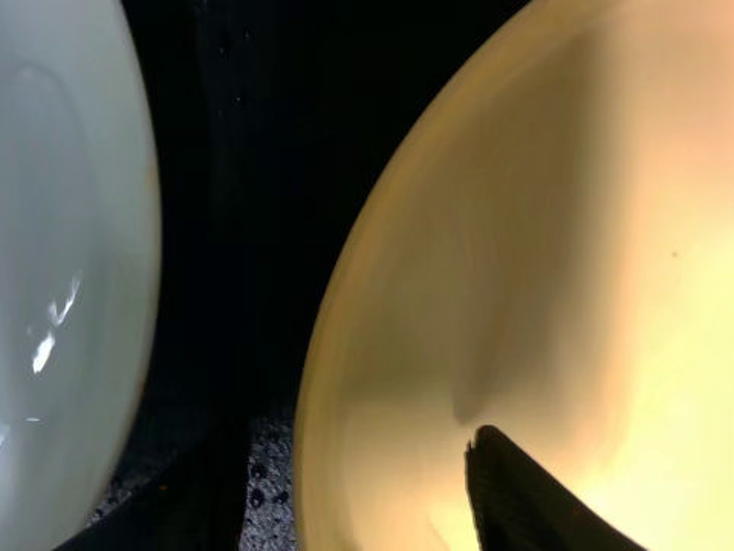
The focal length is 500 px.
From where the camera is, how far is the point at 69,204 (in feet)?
0.242

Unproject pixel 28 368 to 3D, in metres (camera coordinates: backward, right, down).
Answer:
(-0.077, -0.054, 0.015)

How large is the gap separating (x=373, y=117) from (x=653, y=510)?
0.362 ft

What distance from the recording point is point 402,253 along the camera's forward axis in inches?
3.45

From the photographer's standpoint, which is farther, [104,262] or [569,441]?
[569,441]

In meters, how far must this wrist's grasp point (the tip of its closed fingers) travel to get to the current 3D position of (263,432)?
0.018

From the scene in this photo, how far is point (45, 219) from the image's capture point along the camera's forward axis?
7.3cm

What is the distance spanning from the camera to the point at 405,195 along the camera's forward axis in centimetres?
8.6

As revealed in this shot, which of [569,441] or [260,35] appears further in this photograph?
[569,441]

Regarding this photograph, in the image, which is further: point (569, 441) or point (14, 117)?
point (569, 441)

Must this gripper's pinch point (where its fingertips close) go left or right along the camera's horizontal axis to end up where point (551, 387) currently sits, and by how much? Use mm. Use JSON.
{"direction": "right", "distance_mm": 40}

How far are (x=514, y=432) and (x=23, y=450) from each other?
9.0 centimetres

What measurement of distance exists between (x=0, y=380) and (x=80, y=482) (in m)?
0.022

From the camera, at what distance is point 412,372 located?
3.64 inches

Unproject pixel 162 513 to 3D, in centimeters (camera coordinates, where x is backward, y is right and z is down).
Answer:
(-6.1, -2.5, 3.0)

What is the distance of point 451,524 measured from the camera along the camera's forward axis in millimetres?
102

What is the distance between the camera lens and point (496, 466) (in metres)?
0.078

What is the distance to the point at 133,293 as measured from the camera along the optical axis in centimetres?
7.7

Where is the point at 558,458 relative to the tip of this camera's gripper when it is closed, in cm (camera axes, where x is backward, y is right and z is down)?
(-1.2, 4.4, 0.6)

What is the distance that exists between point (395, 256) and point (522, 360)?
0.033 metres

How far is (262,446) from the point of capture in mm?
97

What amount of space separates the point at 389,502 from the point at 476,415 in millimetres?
24

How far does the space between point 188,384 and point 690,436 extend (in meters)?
0.110

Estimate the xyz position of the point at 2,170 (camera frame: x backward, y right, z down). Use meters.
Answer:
(-0.070, -0.053, -0.015)
